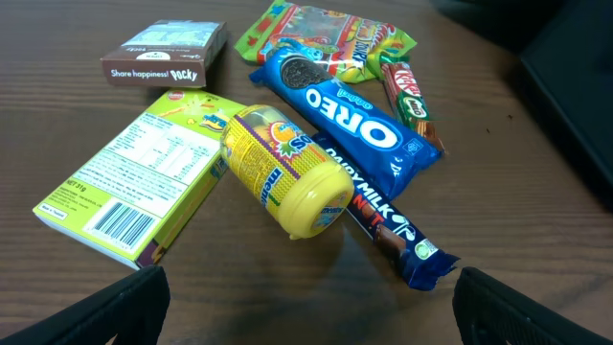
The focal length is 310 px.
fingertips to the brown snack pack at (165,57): left 113mm / up 46mm / forward 187mm
